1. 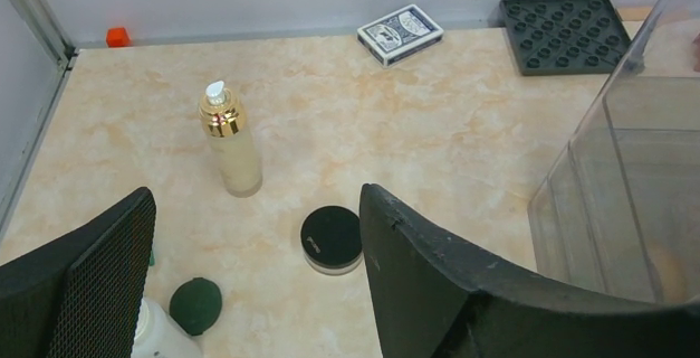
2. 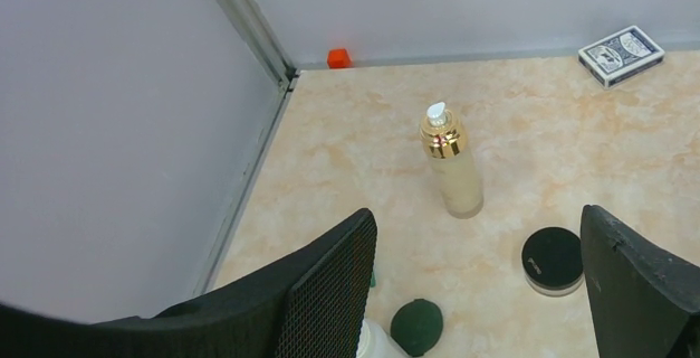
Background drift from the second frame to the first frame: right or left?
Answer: Left.
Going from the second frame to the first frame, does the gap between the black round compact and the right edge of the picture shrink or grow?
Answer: Grow.
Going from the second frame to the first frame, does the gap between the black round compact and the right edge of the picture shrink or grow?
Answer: Grow.
